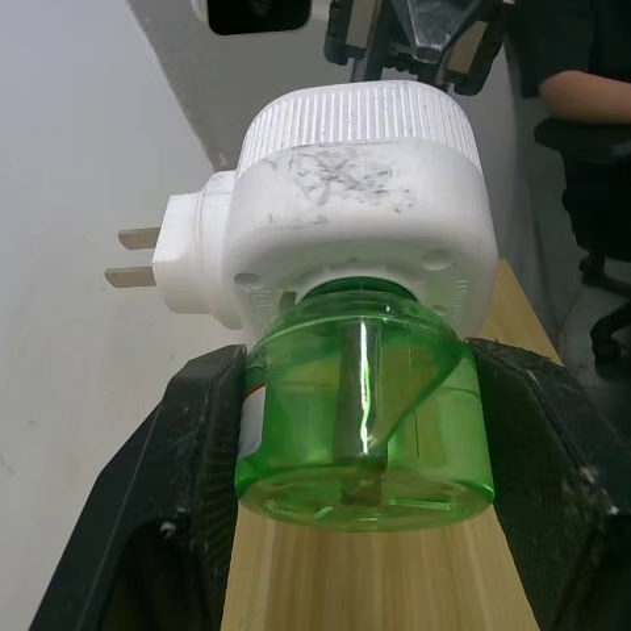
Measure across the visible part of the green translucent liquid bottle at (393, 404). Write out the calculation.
Actual span ≈ 3.6 cm
Edges: (243, 404), (480, 404)
Apparent span = 480 - 243 = 237 px
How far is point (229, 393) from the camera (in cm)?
7.9
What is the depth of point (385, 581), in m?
0.332
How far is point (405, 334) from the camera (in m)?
0.076
